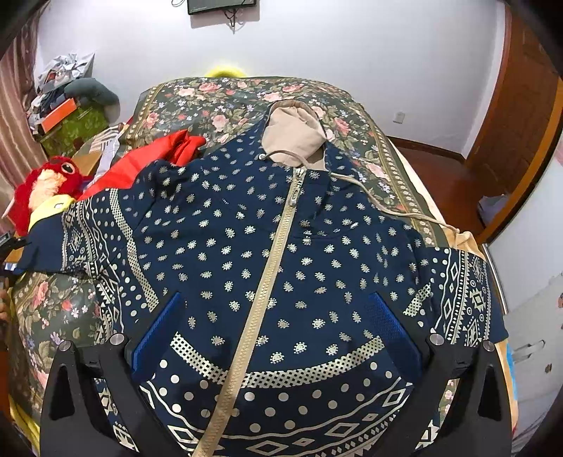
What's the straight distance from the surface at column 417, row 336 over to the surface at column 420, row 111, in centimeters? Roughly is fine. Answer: My estimate is 182 cm.
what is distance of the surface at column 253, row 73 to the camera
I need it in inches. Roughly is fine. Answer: Maybe 43 in.
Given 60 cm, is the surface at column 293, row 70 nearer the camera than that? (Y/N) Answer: N
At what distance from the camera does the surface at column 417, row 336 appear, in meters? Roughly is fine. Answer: It's 0.06 m away.
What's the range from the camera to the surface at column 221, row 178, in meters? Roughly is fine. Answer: It's about 0.29 m away.
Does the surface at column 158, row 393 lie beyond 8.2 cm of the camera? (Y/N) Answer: Y
